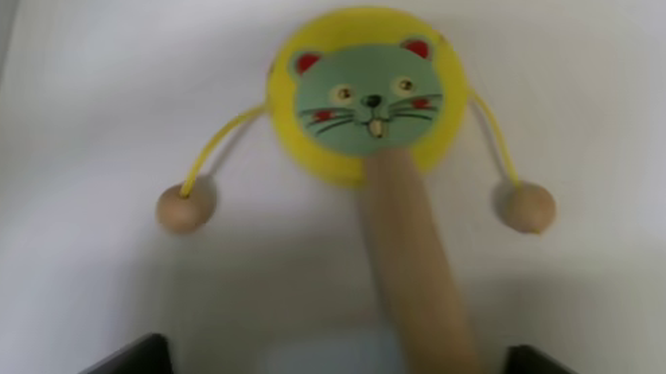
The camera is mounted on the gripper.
Query: Work out how far the gripper fingertips are from the rattle at 370,106.
(a) 3.5 cm (b) 6.3 cm
Result: b
Query: left or right of the jaws: the wooden handle at 416,295
(a) right (b) left
Result: a
Query: What advance is still needed to bring the fingertips level with the wooden handle at 416,295? [centimeters]
Result: 1.2 cm
